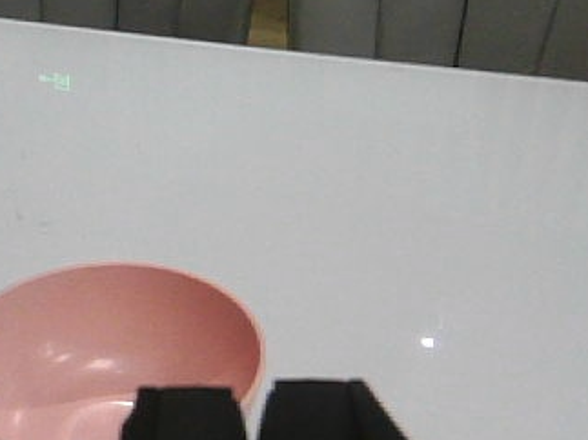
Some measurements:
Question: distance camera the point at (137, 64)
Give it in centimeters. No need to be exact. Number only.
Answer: 84

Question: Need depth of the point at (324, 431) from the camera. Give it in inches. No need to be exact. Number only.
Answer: 4

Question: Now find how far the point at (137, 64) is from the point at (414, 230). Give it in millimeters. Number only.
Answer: 365

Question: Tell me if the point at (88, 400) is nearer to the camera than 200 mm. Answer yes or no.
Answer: No.

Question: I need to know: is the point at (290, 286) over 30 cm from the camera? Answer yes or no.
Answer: Yes.

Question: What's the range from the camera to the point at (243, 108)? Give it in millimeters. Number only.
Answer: 762

